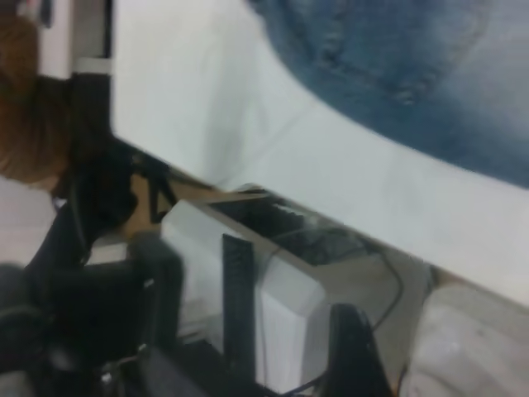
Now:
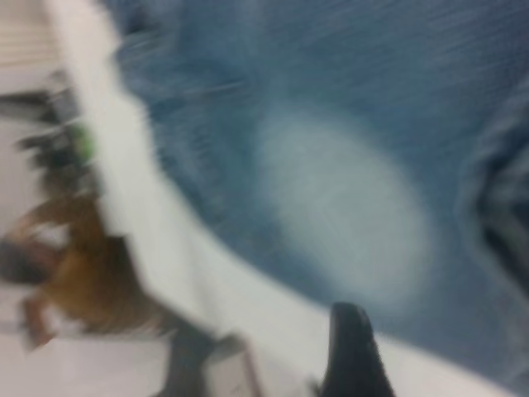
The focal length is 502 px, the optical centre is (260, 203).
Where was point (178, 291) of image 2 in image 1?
[171, 137]
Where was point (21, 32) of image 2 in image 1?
out of view
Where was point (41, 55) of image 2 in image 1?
out of view
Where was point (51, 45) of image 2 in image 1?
out of view
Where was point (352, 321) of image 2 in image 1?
on the gripper
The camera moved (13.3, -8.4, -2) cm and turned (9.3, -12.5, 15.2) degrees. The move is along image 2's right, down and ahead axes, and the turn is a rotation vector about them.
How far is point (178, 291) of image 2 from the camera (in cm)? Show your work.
Same point in image 1: (171, 137)
Lens distortion: small
Without the rotation = (171, 137) rotated by (-9.3, 12.5, -15.2) degrees = (277, 229)
Parallax in x = 277 − 178 = 99 px
Pixels from centre = 277 − 260 = 17 px
Depth = (focal length × move right − pixels from centre × move ahead) / parallax = (502 × 13.3 − 17 × (-2)) / 99 = (6676.6 − (-34)) / 99 = 6710.6 / 99 = 67.8 cm
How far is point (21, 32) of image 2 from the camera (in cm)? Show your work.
Same point in image 1: out of view, so can't triangulate
Depth by eye ≈ 94.7 cm
